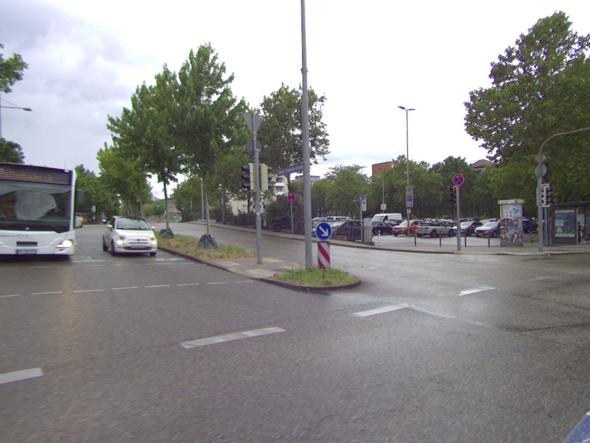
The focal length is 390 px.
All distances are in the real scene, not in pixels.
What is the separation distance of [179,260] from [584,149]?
21.9 m

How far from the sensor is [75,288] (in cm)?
792

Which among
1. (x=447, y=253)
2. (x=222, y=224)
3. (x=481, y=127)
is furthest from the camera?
(x=222, y=224)

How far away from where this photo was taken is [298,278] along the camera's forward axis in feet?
30.3

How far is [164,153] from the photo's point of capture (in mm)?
20832

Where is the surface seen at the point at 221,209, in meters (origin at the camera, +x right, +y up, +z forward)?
(-8.58, 1.33, 44.84)

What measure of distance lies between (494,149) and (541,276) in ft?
55.5

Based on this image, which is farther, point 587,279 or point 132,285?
point 587,279

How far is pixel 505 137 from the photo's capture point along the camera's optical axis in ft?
80.7

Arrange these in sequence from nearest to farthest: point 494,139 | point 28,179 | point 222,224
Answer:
point 28,179 → point 494,139 → point 222,224

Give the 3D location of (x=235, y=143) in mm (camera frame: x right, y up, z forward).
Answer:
(-2415, 3067, 15666)

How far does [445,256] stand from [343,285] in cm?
943

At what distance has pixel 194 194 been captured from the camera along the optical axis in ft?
192

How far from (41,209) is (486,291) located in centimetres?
1334

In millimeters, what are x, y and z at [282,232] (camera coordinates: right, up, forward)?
(-997, -799, 29438)

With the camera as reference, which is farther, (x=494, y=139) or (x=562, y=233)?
(x=562, y=233)

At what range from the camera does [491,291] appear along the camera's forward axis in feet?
27.6

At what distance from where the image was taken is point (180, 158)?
2290 centimetres

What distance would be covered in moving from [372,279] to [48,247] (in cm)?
966

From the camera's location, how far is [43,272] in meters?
9.73

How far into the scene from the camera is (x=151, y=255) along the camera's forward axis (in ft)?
48.4

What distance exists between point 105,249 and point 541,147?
2422cm
